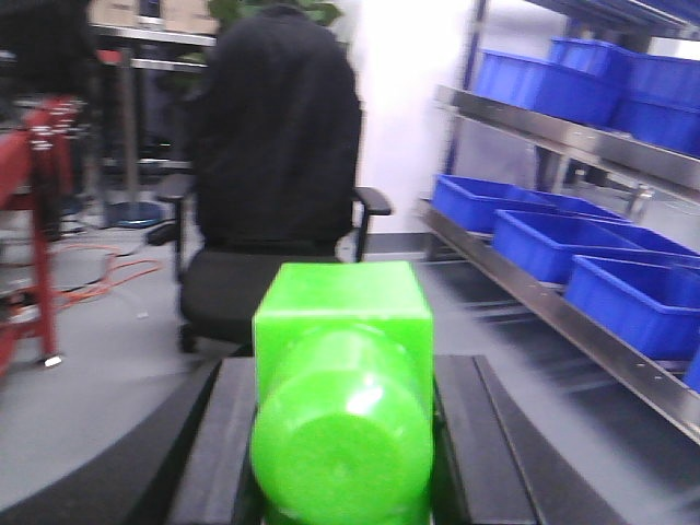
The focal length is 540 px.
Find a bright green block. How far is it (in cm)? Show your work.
Pixel: (342, 317)
Edge pixels: (256, 393), (434, 393)
Span in pixels = 434 - 256 = 178 px
Actual span ≈ 3.0 cm
Distance = focal length · actual span / span in pixels = 540 · 3.0 / 178 = 9.1 cm
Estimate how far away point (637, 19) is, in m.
2.112
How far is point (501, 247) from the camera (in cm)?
202.6
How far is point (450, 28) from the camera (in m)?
2.323
